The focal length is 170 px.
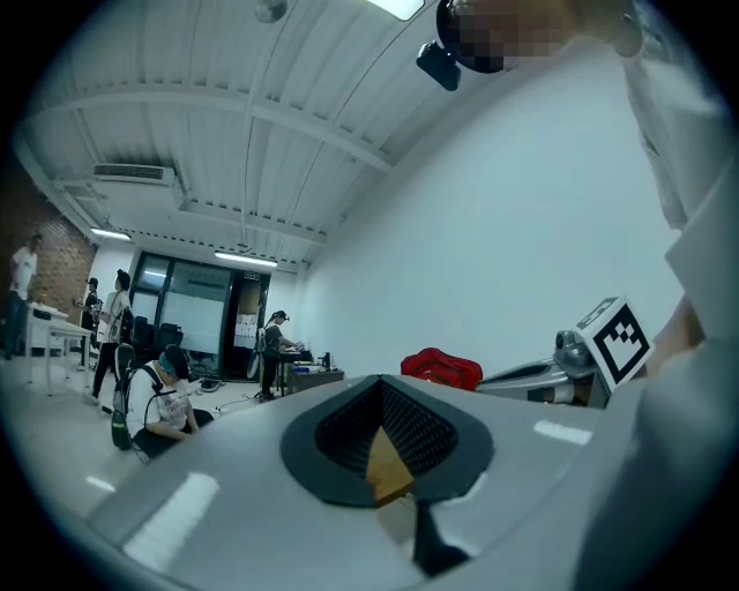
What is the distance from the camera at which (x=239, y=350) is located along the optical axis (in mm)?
3319

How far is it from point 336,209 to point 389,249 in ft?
4.957

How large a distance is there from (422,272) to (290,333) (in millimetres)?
3374

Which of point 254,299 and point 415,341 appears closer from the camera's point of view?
point 415,341

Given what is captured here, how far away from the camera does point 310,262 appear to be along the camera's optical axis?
3.835m

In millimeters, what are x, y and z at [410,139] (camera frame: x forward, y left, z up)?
(1364, -372, 1530)

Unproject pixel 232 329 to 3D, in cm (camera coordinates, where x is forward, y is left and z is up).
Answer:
(334.5, 322.8, -82.8)

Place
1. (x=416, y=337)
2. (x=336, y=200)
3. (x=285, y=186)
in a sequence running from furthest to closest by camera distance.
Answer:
(x=336, y=200), (x=285, y=186), (x=416, y=337)

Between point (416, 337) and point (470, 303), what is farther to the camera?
point (416, 337)

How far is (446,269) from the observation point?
0.931 meters

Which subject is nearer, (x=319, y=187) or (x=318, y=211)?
(x=319, y=187)

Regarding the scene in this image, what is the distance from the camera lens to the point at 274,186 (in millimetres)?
1882

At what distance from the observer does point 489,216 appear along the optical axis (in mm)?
749

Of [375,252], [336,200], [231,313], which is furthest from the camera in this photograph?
[231,313]

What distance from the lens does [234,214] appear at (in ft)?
7.062

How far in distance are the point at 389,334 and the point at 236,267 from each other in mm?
4157

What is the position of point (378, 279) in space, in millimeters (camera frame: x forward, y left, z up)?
(1465, -46, 118)

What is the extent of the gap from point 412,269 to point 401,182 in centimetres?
88.6

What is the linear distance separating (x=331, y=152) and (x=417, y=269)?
159.9 cm

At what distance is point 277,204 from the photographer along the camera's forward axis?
7.231ft

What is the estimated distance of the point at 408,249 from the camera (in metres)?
1.214

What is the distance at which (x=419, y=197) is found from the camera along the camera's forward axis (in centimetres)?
119.1

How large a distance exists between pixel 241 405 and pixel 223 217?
279.3 cm
